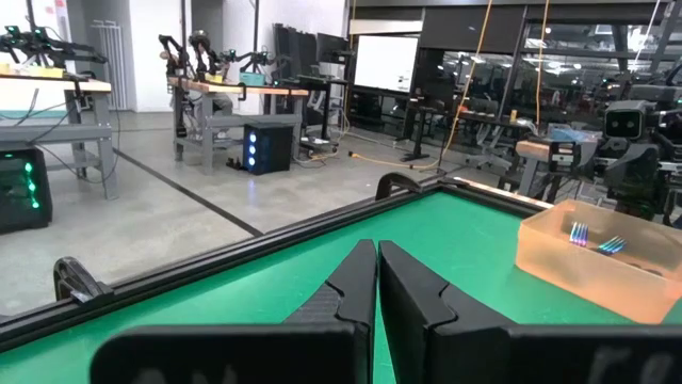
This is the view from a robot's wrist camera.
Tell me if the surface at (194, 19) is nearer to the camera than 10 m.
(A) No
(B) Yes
(B)
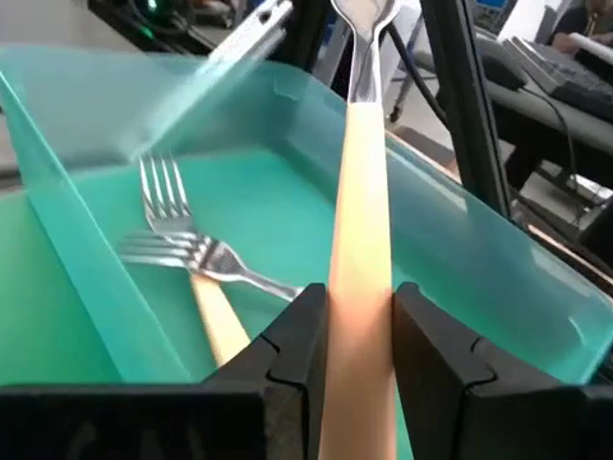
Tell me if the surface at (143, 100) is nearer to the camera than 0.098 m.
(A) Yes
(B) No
(B)
